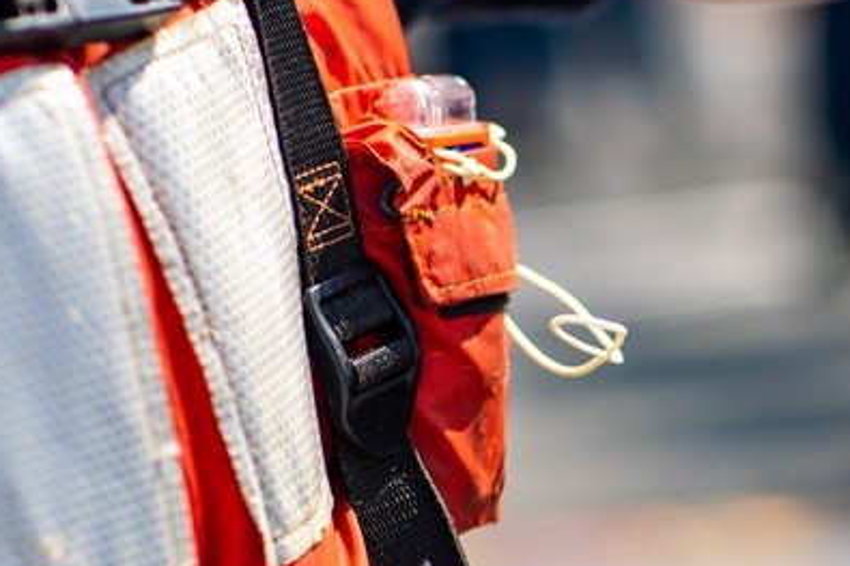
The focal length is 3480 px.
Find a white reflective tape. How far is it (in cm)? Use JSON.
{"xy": [227, 250], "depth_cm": 109.3}
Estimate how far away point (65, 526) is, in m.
1.053
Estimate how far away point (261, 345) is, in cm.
110.8
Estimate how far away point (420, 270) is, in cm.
119.3
